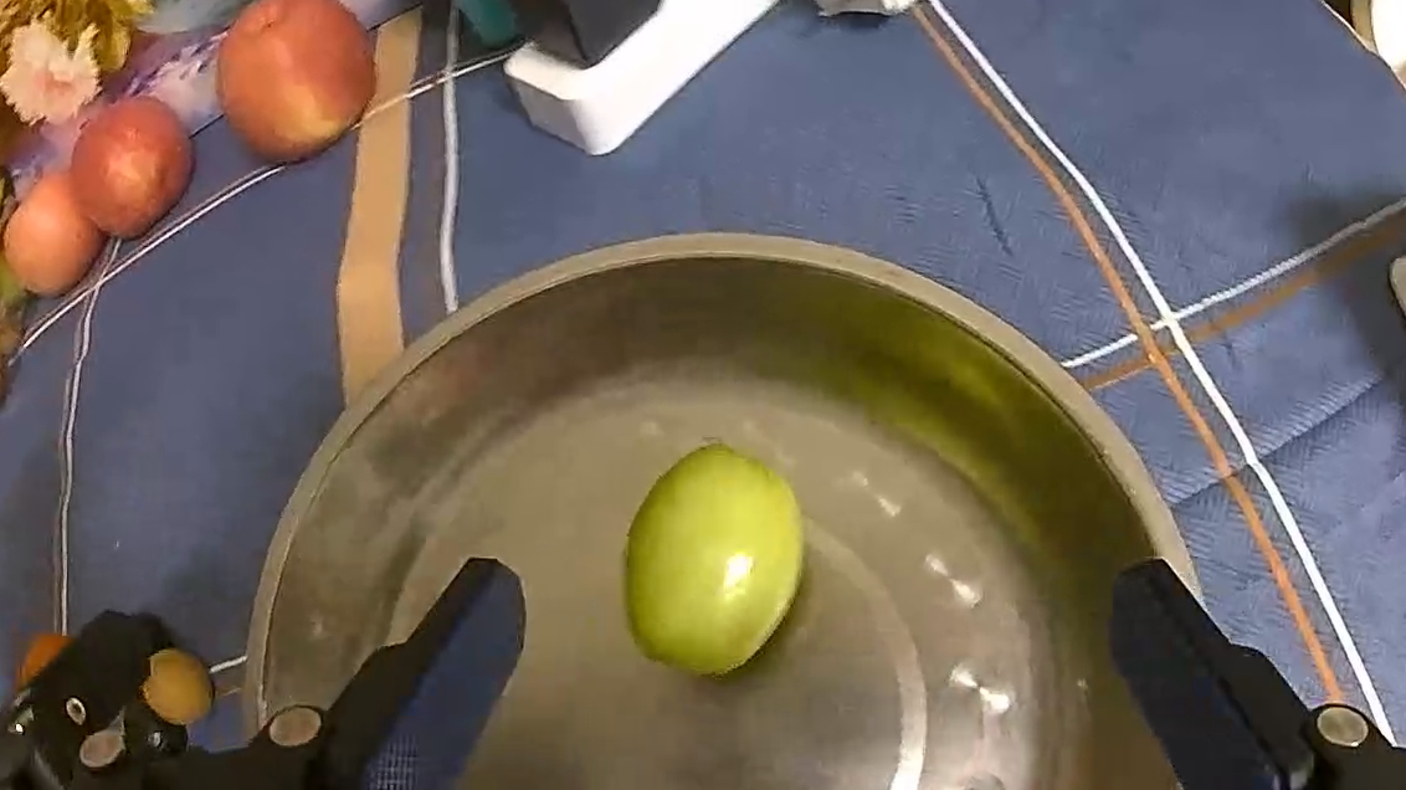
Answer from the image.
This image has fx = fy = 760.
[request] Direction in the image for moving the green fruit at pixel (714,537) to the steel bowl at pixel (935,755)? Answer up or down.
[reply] Down
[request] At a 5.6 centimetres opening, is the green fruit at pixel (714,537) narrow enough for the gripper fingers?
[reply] Yes
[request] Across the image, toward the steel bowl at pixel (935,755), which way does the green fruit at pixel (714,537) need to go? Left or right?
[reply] Right
